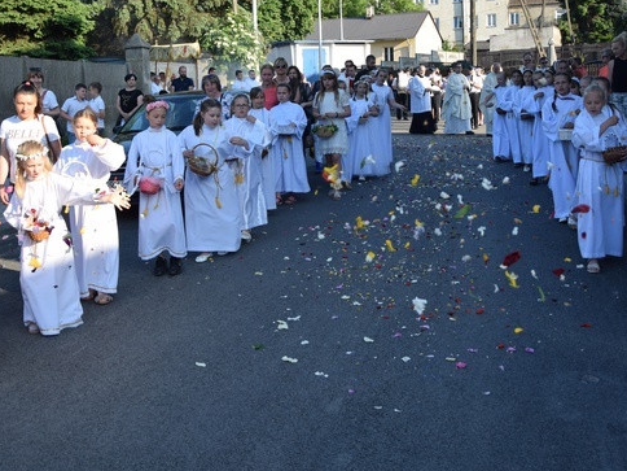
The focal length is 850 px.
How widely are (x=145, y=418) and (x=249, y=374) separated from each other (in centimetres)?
92

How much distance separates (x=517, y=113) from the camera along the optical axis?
54.7 ft

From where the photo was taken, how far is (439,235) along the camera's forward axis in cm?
1045

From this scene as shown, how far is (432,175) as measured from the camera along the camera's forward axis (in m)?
15.7

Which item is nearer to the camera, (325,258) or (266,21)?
(325,258)

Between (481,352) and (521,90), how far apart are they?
38.8 feet

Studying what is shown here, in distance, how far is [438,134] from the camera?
26.6m

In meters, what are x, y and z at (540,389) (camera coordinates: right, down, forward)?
(1.46, 0.99, 5.45)

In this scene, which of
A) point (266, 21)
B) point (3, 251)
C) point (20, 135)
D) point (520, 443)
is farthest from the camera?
point (266, 21)

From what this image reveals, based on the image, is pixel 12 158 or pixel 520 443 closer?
pixel 520 443

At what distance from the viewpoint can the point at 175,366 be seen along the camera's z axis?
241 inches

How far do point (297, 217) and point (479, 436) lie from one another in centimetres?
773

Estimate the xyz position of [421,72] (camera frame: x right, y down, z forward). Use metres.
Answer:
(3.34, -5.04, 25.89)

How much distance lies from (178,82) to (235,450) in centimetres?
1811

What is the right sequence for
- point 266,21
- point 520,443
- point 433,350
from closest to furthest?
point 520,443
point 433,350
point 266,21

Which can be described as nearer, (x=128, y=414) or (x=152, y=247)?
(x=128, y=414)

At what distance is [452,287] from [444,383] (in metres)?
2.53

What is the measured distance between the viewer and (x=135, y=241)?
35.1ft

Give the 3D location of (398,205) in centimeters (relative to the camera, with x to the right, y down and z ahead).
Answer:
(127, -45, 1266)

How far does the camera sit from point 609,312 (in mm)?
7168

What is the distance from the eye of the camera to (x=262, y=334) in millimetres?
6792

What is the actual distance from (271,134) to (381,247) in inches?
142

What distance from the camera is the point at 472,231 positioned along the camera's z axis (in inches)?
417
